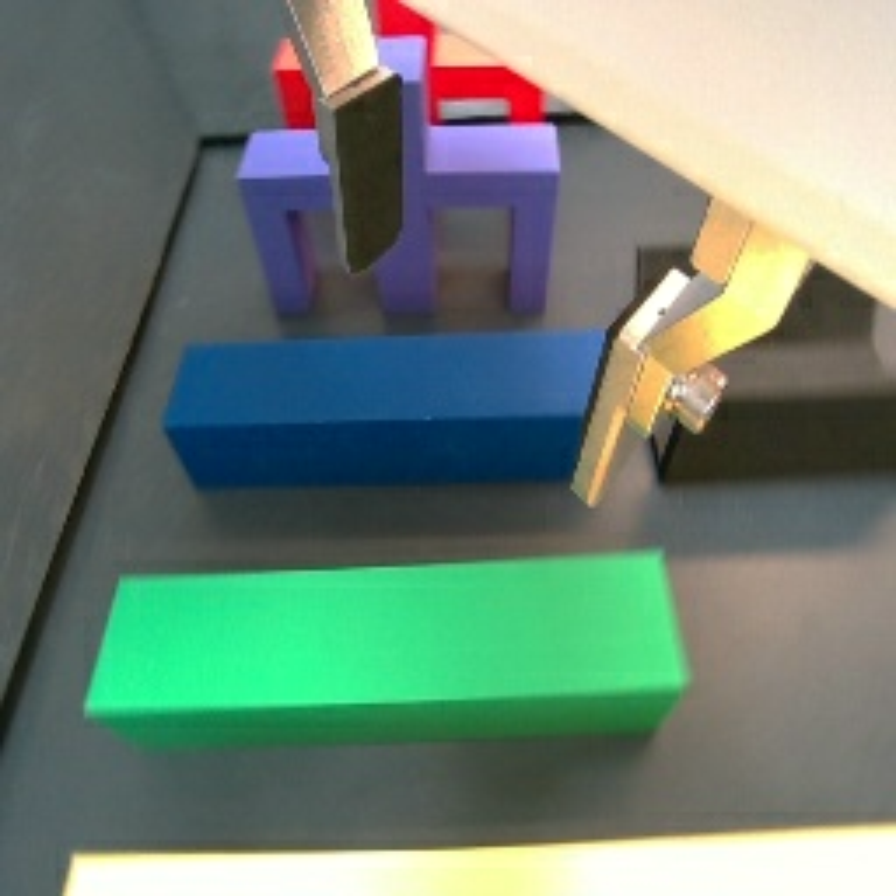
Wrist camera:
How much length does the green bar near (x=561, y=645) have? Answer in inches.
7.7 in.
